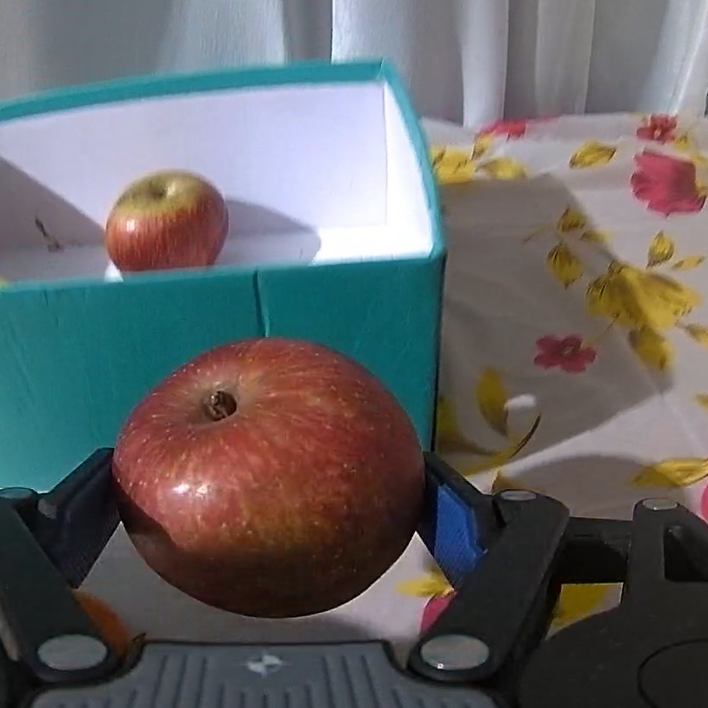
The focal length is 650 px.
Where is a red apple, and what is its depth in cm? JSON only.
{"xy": [270, 475], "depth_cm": 10.3}
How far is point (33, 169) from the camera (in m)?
0.393
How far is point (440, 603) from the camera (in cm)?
20.2
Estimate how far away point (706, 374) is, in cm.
26.2
